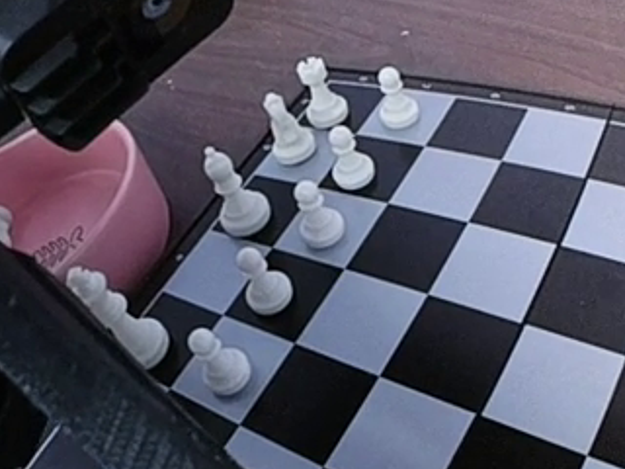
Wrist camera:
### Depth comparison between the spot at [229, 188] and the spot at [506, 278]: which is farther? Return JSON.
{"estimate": "spot at [229, 188]"}

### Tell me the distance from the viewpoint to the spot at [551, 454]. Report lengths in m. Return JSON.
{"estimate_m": 0.158}

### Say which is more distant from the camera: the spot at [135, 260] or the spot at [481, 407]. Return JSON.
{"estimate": "spot at [135, 260]"}

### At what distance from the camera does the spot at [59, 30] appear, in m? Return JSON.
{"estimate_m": 0.102}

